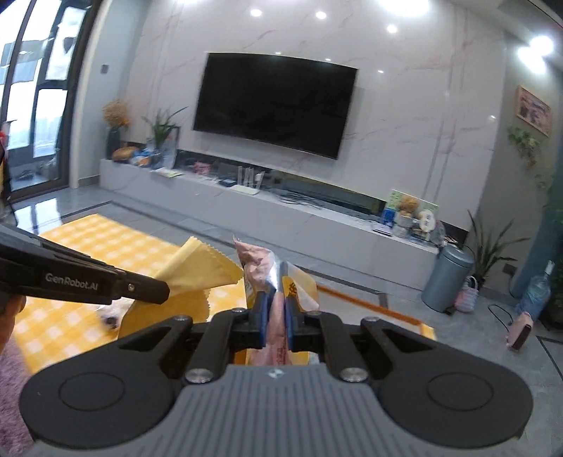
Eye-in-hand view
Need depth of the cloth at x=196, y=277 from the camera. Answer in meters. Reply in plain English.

0.19 m or so.

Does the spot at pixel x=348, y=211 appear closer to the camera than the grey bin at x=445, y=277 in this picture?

no

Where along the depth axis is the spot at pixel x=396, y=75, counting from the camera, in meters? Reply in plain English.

Its depth is about 1.48 m.

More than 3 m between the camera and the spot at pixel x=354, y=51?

no

